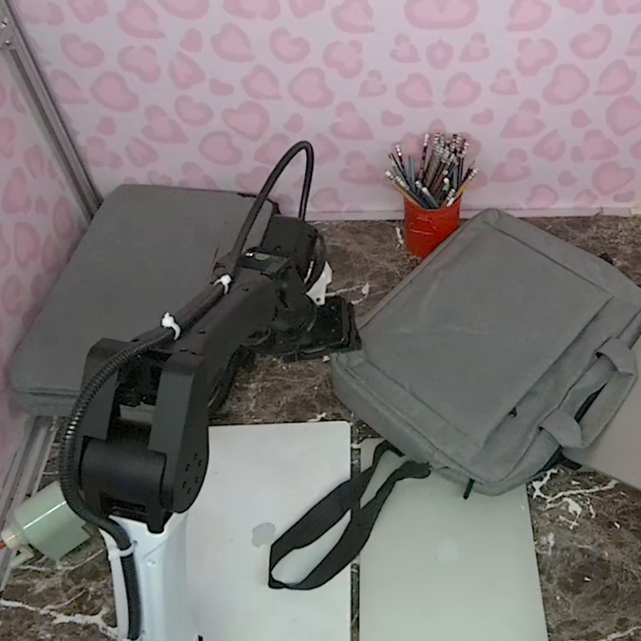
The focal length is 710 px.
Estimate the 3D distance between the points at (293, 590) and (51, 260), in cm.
65.8
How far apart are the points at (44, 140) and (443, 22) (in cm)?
64.1
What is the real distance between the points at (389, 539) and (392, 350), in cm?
25.0
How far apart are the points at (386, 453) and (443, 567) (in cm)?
15.8
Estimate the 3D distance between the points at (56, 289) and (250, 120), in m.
0.40
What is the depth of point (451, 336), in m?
1.00
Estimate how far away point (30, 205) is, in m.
1.08
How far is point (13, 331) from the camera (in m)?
1.03
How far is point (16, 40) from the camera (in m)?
0.98
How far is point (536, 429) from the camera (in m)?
0.90
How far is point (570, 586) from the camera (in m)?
0.84
